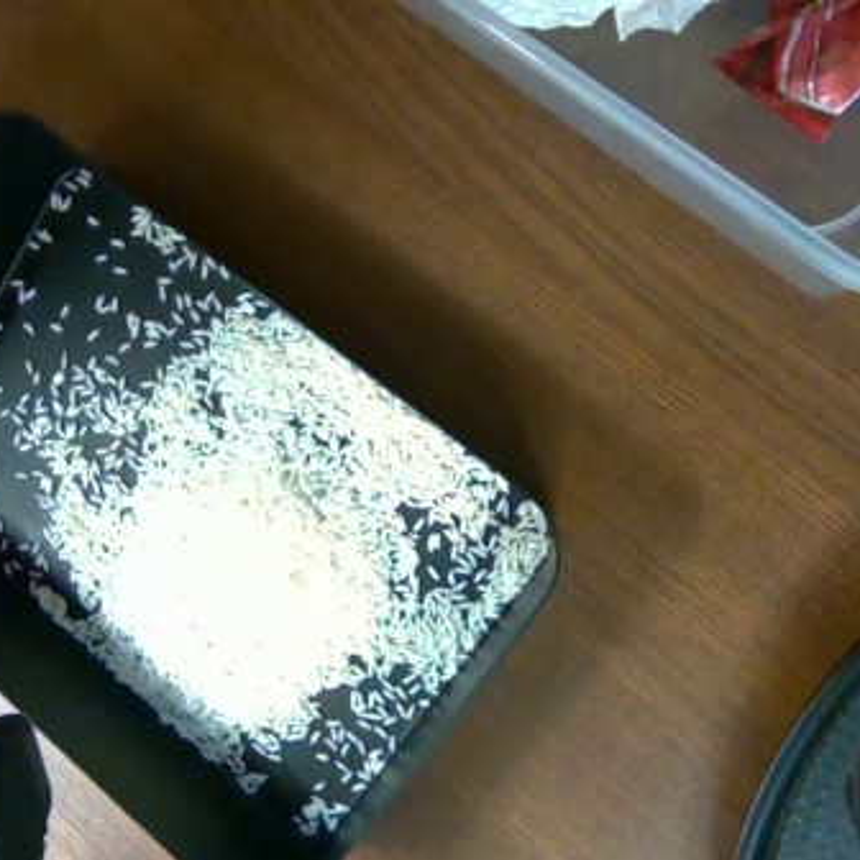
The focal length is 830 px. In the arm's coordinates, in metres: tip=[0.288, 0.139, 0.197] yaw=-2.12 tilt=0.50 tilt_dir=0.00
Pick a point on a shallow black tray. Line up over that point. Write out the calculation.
Shallow black tray: pixel (229, 835)
Going straight down, the gripper lands at: (611, 542)
Error right in the picture ≈ -0.140 m
Error up in the picture ≈ -0.118 m
Picture right, in the arm's axes = (cos(yaw), sin(yaw)) = (cos(-2.12), sin(-2.12)) = (-0.522, -0.853)
Picture up, in the arm's axes = (-sin(yaw), cos(yaw)) = (0.853, -0.522)
Move = error right * picture right + error up * picture up = -0.140 * (-0.522, -0.853) + (-0.118) * (0.853, -0.522) = (-0.028, 0.181) m
New position = tip + move = (0.288, 0.139) + (-0.028, 0.181) = (0.260, 0.320) m
Length of the move = sqrt((-0.028)^2 + 0.181^2) = 0.183 m
Lined up before moving (within 0.02 m)? 0.183 >= 0.02, so no
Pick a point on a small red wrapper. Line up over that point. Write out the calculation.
Small red wrapper: pixel (802, 62)
Going straight down, the gripper lands at: (611, 542)
Error right in the picture ≈ 0.055 m
Error up in the picture ≈ 0.146 m
Picture right, in the arm's axes = (cos(yaw), sin(yaw)) = (cos(-2.12), sin(-2.12)) = (-0.522, -0.853)
Picture up, in the arm's axes = (-sin(yaw), cos(yaw)) = (0.853, -0.522)
Move = error right * picture right + error up * picture up = 0.055 * (-0.522, -0.853) + 0.146 * (0.853, -0.522) = (0.096, -0.123) m
New position = tip + move = (0.288, 0.139) + (0.096, -0.123) = (0.384, 0.016) m
Length of the move = sqrt(0.096^2 + (-0.123)^2) = 0.156 m
Lined up before moving (within 0.02 m)? 0.156 >= 0.02, so no
